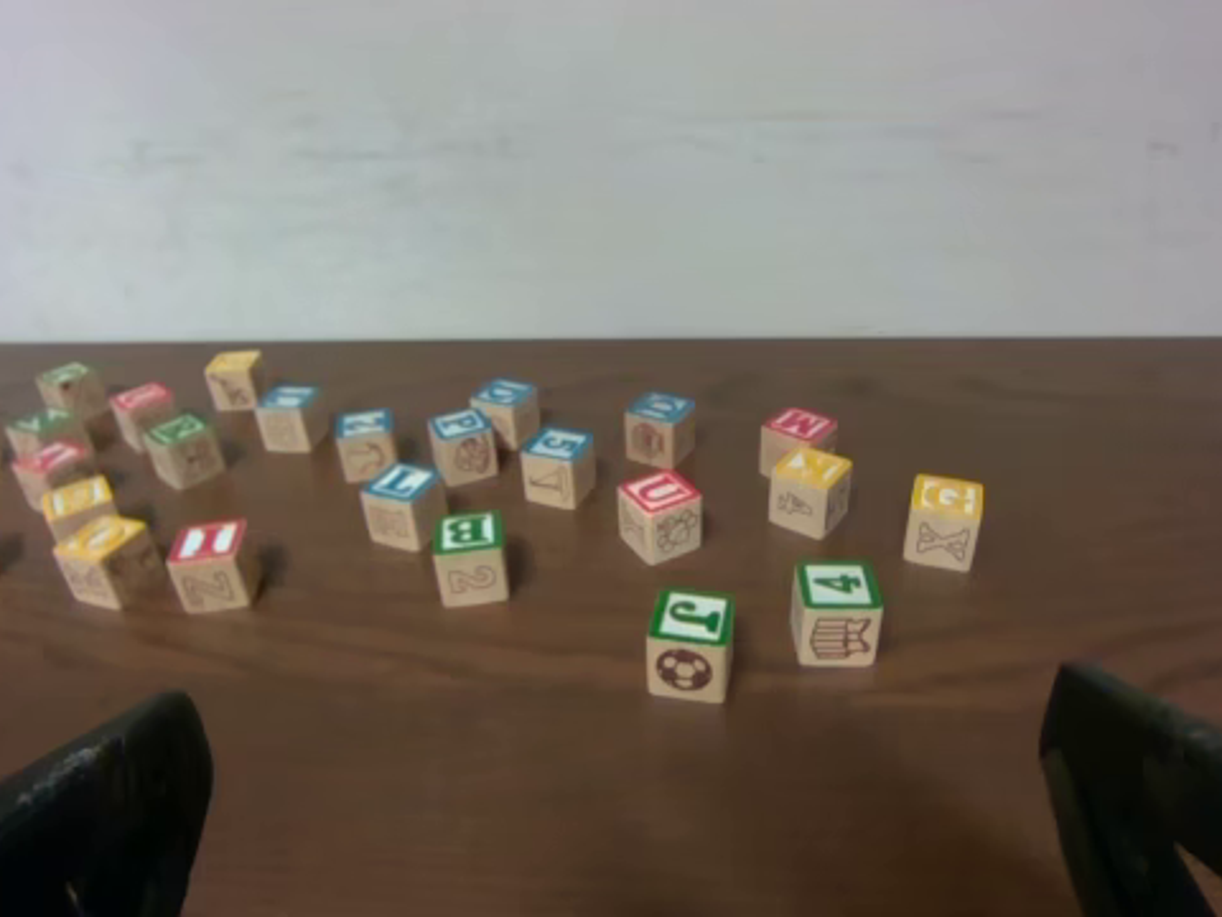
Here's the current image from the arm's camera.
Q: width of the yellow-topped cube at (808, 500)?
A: around 3.9 cm
